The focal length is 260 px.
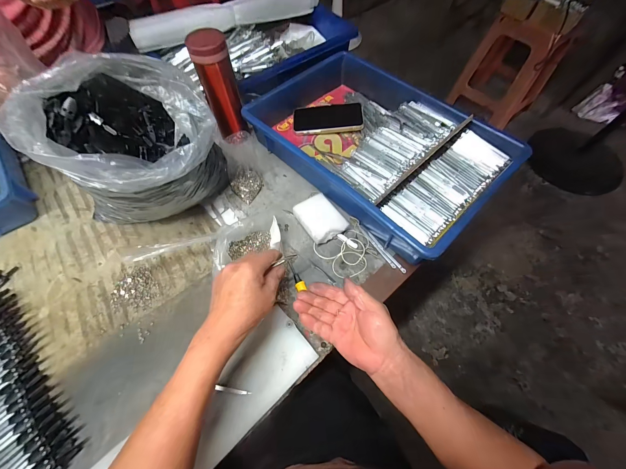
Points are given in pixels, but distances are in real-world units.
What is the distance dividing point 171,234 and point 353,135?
1.299ft

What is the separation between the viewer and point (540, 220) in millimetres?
1107

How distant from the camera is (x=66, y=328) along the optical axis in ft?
1.23

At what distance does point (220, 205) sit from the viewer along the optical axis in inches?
18.63

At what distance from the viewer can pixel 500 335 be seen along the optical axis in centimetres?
93.6

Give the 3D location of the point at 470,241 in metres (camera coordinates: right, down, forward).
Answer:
(0.654, 0.030, 1.094)

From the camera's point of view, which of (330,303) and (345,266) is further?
(345,266)

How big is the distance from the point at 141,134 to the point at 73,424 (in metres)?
0.37

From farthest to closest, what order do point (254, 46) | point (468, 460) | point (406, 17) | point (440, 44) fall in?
1. point (406, 17)
2. point (440, 44)
3. point (254, 46)
4. point (468, 460)

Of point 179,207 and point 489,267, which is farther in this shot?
point 489,267

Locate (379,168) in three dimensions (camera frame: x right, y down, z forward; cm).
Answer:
(12.0, -11.9, 47.4)

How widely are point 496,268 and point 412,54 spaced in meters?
1.35

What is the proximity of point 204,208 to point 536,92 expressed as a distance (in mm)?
1647

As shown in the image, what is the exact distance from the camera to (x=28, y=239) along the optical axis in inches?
17.29

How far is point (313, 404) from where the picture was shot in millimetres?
426

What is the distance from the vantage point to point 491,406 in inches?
31.70

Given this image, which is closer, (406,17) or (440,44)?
(440,44)

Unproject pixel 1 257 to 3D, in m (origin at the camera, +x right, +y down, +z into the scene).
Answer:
(-0.504, 0.037, 0.425)

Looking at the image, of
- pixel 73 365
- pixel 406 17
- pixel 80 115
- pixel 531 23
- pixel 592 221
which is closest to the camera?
pixel 80 115

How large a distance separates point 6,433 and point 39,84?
0.40 m

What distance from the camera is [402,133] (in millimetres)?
478

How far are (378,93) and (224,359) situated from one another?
57.9 centimetres

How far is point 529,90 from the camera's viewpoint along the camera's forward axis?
1217 mm
